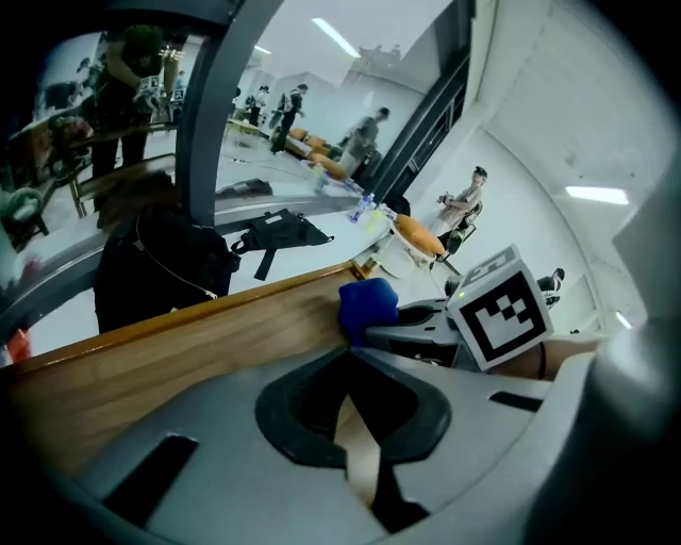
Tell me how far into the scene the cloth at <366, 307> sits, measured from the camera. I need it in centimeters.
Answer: Maybe 19.6 cm.
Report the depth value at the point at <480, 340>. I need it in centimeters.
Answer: Maybe 9.2 cm.
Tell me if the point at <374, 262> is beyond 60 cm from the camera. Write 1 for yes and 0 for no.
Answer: 0
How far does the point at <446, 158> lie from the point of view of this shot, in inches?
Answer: Around 72.5 in.
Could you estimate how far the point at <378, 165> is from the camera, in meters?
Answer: Somewhere near 1.523 m.
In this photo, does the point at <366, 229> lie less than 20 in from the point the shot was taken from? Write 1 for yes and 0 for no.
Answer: 0
